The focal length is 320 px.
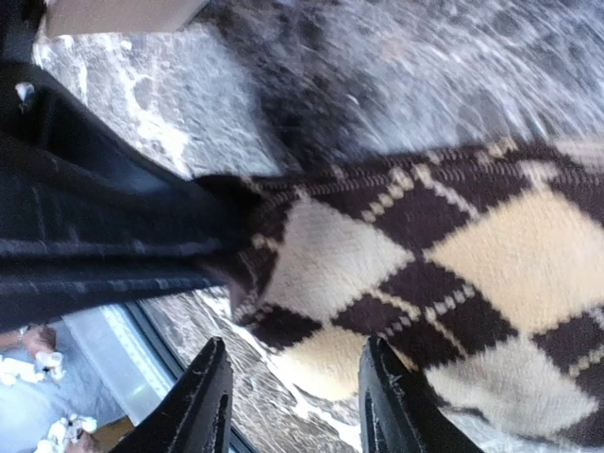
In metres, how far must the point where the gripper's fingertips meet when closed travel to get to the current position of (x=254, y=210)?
0.037

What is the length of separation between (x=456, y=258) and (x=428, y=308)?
0.055 ft

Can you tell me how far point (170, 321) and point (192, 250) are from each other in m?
0.160

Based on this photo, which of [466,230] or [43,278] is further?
[466,230]

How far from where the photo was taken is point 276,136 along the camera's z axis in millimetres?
98

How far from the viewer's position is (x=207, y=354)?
0.212 feet

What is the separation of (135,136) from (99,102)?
1.86 inches

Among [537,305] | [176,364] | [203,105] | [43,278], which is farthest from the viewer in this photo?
[176,364]

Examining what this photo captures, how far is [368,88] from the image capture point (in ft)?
0.250

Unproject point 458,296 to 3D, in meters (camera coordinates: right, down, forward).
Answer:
(0.044, 0.018, 0.077)

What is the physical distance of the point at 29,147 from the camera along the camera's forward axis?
39 mm

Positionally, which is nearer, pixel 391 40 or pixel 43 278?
pixel 43 278

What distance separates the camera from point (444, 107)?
0.221 ft

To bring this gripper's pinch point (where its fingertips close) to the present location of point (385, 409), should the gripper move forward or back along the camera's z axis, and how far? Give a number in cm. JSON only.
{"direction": "back", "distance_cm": 2.5}

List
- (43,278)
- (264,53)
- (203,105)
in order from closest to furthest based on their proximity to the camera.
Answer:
(43,278) → (264,53) → (203,105)

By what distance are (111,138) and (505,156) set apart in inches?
3.64

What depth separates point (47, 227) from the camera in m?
0.039

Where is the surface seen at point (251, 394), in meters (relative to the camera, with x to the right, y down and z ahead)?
(-0.024, 0.098, 0.172)

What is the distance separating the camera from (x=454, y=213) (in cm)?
7.2

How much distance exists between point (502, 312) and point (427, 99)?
0.058m

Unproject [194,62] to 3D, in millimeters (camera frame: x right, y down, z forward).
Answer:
(-36, -61, 106)

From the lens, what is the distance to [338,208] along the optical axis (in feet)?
0.288

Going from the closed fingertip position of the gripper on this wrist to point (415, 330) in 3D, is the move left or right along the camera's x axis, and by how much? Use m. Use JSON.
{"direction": "right", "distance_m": 0.035}

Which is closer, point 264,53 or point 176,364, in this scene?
point 264,53

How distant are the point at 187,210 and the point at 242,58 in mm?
59

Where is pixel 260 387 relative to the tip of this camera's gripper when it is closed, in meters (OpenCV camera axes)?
(-0.019, 0.058, 0.082)

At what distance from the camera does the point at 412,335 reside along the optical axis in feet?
0.287
